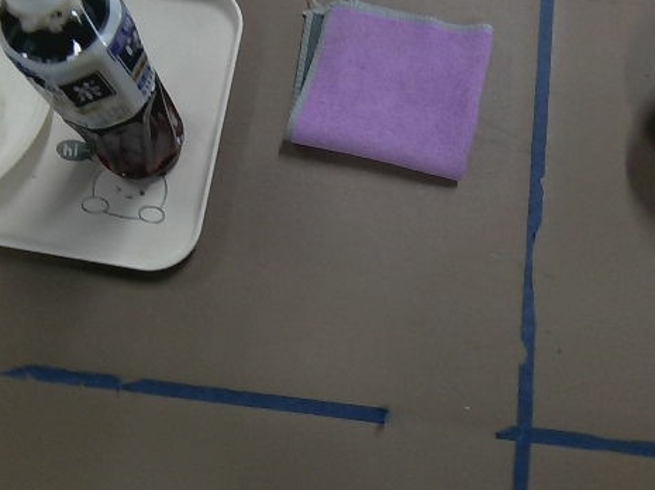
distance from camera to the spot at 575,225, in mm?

467 millimeters

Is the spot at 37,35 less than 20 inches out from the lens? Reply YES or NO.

YES

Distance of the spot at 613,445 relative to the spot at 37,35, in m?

0.419 meters

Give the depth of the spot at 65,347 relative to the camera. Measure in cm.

43.3 centimeters

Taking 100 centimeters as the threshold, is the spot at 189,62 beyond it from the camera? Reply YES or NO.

NO

